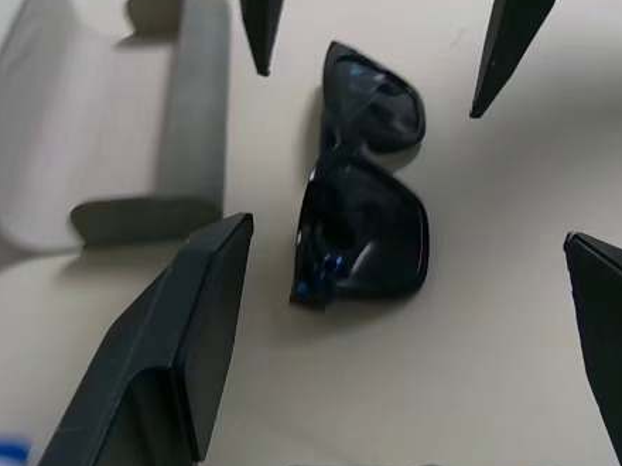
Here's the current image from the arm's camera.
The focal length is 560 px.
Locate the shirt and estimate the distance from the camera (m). Not in this picture
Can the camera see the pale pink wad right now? No
